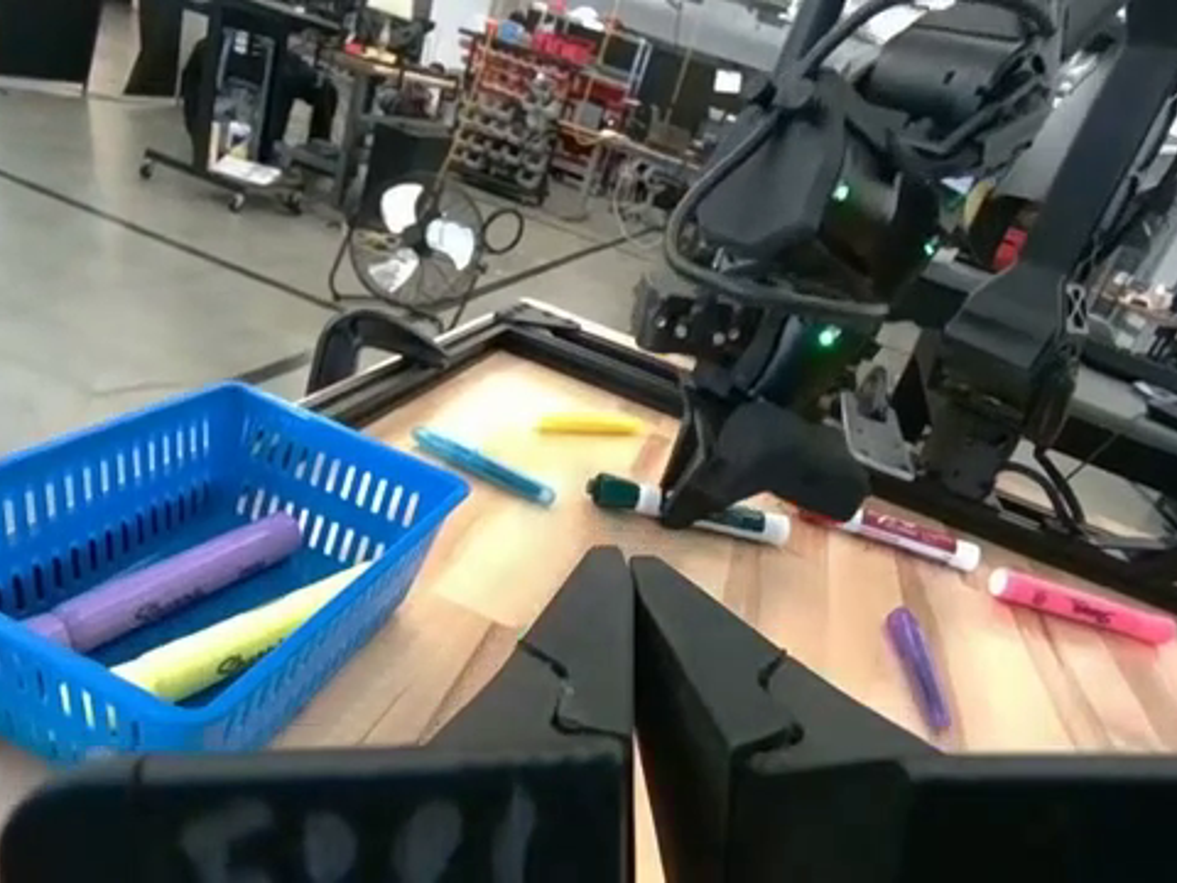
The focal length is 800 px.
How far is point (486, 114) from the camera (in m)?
4.691
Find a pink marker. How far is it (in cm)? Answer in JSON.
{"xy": [1023, 589], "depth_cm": 47.3}
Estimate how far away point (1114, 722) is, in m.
0.388
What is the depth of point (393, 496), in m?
0.305
